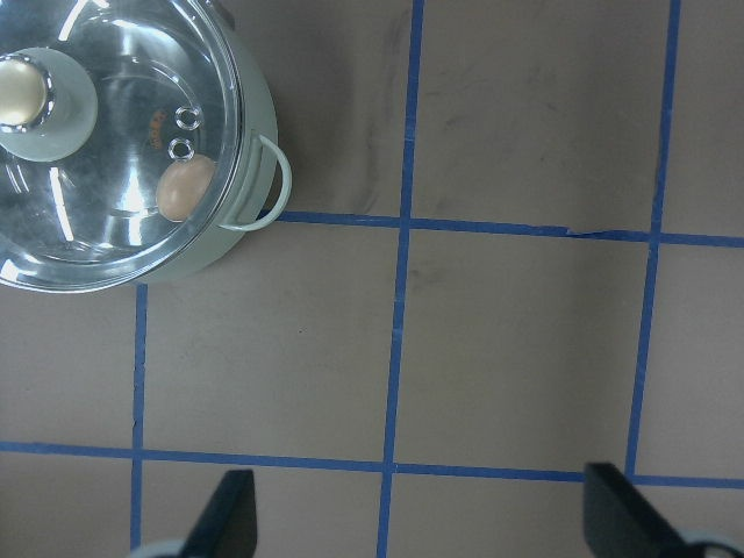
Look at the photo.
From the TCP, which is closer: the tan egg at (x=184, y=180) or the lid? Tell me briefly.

It would be the tan egg.

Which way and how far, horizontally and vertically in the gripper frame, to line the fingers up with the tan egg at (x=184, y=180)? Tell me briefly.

It's 162 mm left and 111 mm up.

